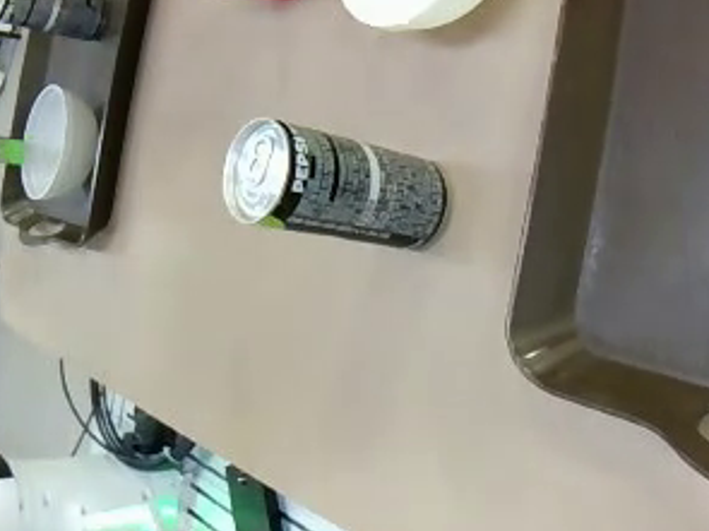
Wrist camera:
### Relative to the camera, is pixel (385, 126) nearer than pixel (671, 359)? Yes or no?
no

### What's the z-distance of pixel (207, 421) from the camera, in centimeters?
63.7

### Tell me the distance from the camera to pixel (265, 142). Give it in centimeters.
41.0

### How much extra depth does pixel (143, 301) have over pixel (347, 354), in centimeters?
20.7

### Work out how far pixel (385, 126) is from pixel (347, 354). Give it in centimeters.
14.0

